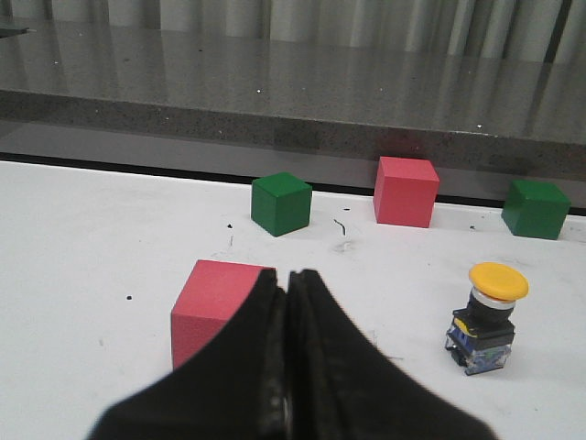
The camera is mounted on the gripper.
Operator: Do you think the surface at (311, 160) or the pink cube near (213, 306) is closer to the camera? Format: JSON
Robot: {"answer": "pink cube near (213, 306)"}
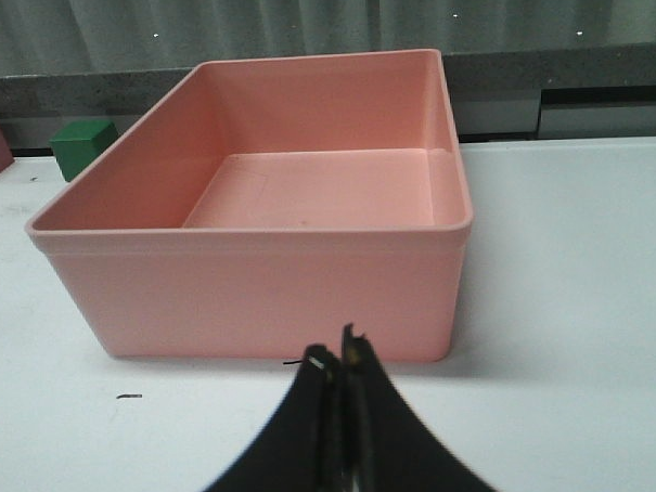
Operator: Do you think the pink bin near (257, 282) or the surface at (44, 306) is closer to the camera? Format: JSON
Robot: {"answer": "pink bin near (257, 282)"}
